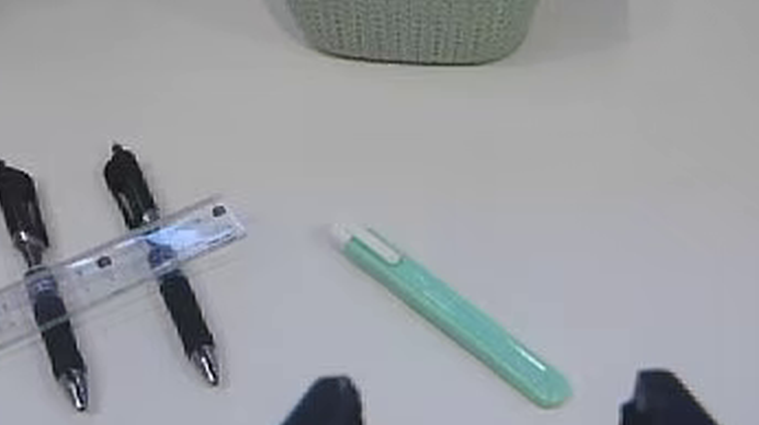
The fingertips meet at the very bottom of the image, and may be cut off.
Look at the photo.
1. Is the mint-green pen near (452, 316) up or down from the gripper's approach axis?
down
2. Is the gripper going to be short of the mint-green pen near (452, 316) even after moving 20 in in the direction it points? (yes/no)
no
